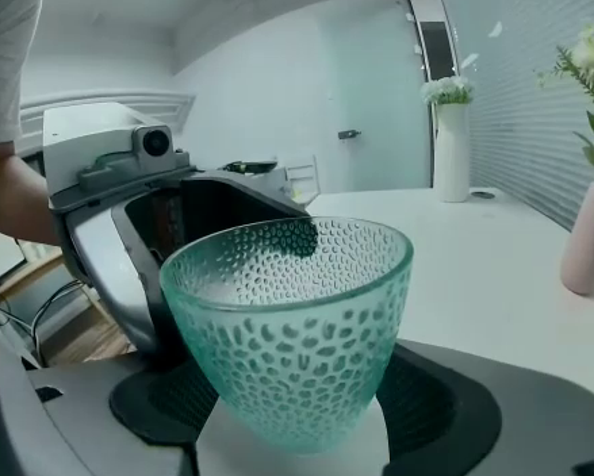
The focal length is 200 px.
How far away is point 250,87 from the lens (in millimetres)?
2025

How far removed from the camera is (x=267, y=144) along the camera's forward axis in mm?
2284

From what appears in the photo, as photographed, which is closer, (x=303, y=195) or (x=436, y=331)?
(x=436, y=331)

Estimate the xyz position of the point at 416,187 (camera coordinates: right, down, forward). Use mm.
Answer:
(1215, -519, 1883)

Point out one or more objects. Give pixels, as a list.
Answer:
- cup [290, 323]

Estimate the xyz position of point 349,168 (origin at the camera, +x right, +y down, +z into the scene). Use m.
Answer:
(0.560, -0.740, 2.067)

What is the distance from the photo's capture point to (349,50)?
1.521 metres

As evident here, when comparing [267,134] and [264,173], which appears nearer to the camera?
[264,173]

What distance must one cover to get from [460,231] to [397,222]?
0.403 feet

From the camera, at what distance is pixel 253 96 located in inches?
81.43

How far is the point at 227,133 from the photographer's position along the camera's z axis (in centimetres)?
240.2

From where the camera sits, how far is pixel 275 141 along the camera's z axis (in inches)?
87.80

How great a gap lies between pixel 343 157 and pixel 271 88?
1.120 m

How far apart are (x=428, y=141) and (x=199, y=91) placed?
9.346 feet

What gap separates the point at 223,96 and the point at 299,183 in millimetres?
1490

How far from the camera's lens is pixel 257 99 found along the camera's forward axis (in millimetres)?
2070

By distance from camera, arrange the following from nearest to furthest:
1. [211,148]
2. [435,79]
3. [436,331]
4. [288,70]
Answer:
[436,331], [435,79], [288,70], [211,148]

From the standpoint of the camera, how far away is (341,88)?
5.660ft
